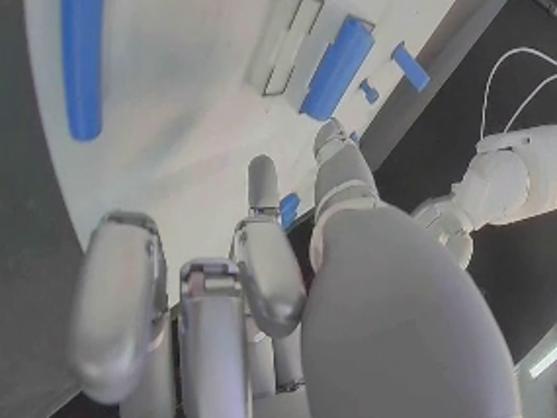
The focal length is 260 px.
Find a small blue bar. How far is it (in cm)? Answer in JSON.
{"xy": [341, 63], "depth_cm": 15.5}
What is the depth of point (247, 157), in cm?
21.1
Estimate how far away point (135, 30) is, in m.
0.075
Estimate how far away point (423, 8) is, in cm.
22.8
